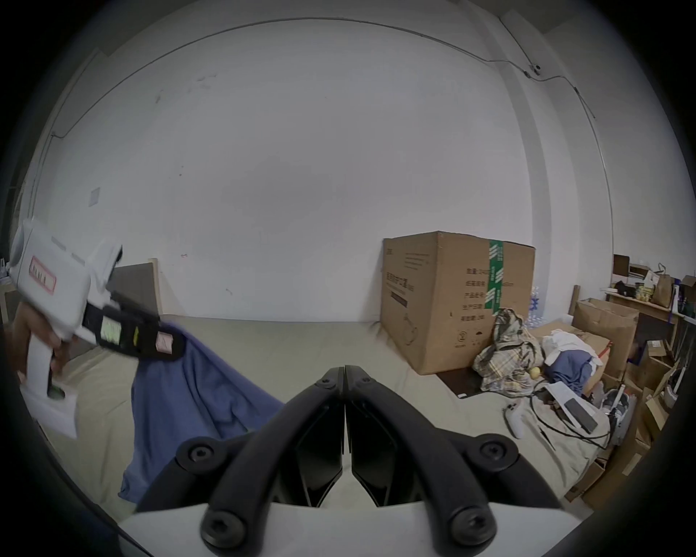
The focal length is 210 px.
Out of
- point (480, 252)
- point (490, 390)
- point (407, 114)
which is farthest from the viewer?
point (407, 114)

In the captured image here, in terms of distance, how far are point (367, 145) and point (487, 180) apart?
934mm

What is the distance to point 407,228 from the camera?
1.188 meters

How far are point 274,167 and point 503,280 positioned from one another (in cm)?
127.4

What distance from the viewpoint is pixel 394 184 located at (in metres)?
1.138

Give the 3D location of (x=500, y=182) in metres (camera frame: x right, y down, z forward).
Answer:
(1.198, -0.760, 1.215)

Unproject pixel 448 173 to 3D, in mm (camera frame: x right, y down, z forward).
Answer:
(673, -708, 1161)

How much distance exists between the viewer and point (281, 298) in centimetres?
115.7

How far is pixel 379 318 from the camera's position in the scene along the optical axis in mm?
1247

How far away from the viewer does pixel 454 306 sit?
624mm

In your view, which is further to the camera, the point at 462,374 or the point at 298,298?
the point at 298,298

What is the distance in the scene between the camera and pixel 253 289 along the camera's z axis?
1129mm

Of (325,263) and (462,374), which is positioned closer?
(462,374)

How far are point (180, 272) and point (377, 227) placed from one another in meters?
1.286

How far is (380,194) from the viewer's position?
1.138 meters

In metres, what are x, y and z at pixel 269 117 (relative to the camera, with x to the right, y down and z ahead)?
(-0.500, -1.021, 0.979)

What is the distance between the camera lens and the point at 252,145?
1000 millimetres

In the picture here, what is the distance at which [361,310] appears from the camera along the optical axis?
122.9cm

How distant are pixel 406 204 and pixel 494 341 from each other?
2.923ft

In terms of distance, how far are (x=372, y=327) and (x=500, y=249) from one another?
29.88 inches

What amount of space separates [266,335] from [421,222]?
1.084 metres

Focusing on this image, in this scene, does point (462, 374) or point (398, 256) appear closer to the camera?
point (462, 374)

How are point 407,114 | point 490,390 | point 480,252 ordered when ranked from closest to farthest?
point 490,390
point 480,252
point 407,114
